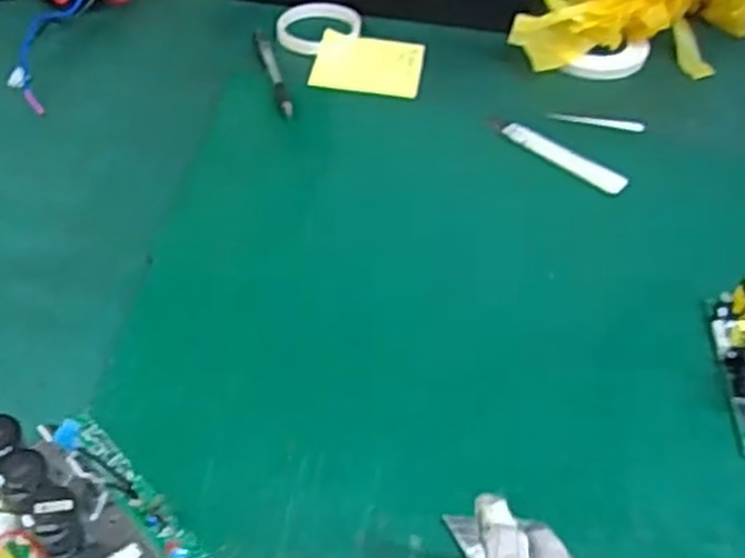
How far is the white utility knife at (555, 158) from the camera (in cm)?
76.6
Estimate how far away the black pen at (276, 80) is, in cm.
83.9
